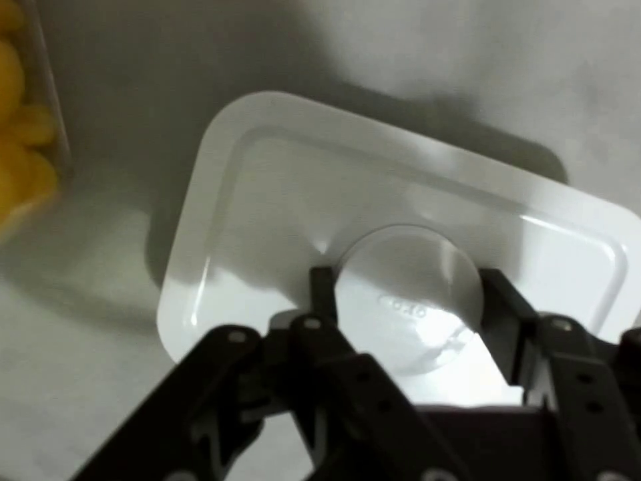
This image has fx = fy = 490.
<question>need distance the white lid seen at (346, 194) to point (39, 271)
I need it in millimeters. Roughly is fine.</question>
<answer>127 millimetres</answer>
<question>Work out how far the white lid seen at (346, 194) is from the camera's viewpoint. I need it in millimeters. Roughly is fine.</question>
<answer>190 millimetres</answer>
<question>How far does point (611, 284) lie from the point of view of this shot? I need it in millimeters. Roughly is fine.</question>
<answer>200 millimetres</answer>
